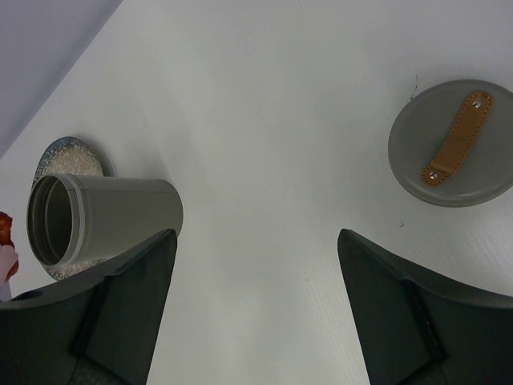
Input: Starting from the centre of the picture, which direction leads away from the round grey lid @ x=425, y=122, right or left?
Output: Left
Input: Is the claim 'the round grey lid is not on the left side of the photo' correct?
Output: Yes
